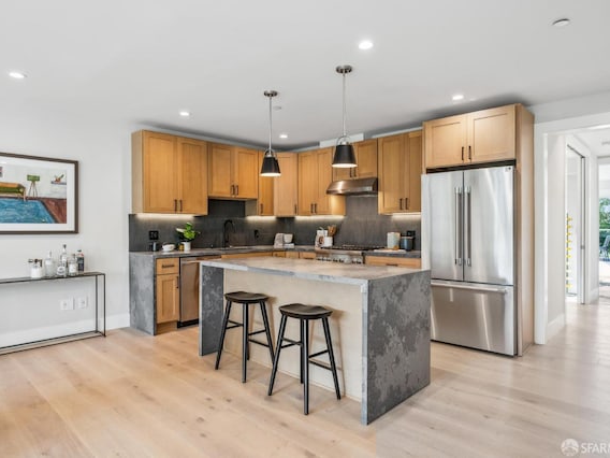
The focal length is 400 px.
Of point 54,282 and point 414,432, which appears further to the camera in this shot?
point 54,282

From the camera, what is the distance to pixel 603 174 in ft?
34.9

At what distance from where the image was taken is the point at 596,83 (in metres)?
3.72

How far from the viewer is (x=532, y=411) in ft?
9.00

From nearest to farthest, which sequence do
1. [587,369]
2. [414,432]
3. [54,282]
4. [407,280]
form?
[414,432], [407,280], [587,369], [54,282]

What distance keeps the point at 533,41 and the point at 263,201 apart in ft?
13.6

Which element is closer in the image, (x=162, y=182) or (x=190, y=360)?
(x=190, y=360)

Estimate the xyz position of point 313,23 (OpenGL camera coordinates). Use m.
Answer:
(0.05, 1.29, -2.54)

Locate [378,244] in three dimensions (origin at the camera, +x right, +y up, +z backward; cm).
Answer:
(104, -22, -581)

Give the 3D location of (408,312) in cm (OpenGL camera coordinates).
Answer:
(73, -59, -290)

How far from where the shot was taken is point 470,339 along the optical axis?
4.16 meters

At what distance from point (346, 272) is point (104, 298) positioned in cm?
321

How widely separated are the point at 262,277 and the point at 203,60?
1.84 m

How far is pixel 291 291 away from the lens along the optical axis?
3.33 m

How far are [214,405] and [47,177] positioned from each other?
3202 millimetres

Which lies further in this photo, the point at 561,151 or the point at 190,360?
the point at 561,151

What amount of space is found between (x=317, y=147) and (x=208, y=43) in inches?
148

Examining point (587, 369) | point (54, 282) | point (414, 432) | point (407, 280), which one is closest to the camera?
point (414, 432)

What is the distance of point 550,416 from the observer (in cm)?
267

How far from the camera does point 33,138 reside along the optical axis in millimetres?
4233

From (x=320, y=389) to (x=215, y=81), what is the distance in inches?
107

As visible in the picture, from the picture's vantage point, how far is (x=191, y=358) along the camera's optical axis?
3.75 meters

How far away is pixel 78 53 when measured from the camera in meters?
2.91
